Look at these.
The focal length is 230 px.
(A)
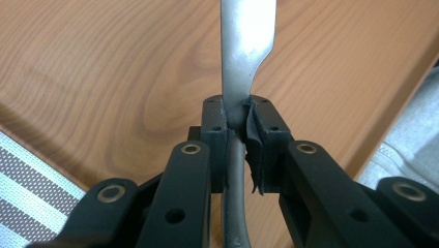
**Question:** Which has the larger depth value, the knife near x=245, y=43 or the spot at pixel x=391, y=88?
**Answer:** The spot at pixel x=391, y=88.

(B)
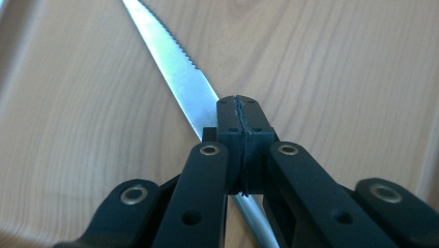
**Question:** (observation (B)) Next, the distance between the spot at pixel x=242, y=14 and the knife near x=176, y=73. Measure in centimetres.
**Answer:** 5.4 centimetres.

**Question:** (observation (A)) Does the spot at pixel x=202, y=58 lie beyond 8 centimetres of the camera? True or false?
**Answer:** True.

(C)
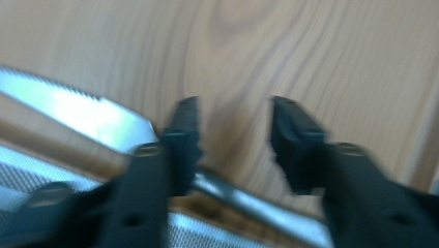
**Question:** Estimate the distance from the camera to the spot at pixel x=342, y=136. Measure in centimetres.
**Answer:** 13.6 centimetres.

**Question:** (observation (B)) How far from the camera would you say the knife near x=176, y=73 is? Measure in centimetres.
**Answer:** 13.3 centimetres.

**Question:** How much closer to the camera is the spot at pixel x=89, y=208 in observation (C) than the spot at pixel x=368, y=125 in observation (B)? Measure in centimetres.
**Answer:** 7.1 centimetres.

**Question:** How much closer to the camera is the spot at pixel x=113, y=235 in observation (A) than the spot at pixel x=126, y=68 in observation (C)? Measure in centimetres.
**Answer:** 7.4 centimetres.

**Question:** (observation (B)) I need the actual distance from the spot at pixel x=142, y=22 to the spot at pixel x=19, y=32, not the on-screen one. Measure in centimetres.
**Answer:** 7.2 centimetres.

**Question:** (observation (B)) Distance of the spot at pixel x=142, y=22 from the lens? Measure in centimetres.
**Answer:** 13.5 centimetres.

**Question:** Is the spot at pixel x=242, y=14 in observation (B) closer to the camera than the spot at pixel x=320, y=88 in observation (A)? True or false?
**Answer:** True.

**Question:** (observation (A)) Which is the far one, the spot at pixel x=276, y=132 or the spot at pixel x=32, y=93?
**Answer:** The spot at pixel x=32, y=93.

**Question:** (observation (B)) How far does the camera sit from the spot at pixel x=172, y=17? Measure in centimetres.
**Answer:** 13.6 centimetres.

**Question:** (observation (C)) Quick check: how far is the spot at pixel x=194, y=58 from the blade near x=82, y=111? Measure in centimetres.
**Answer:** 6.7 centimetres.

